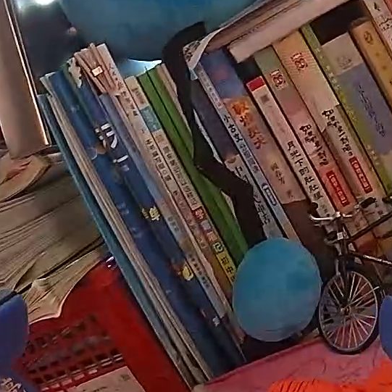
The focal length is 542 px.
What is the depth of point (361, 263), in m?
0.383
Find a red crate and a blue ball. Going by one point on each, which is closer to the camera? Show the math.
Red crate: at (92, 349), depth ≈ 43.0 cm
Blue ball: at (277, 288), depth ≈ 37.6 cm
Comparison: 37.6 < 43.0
Closer: blue ball
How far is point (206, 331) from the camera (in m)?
0.432
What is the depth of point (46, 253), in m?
0.414
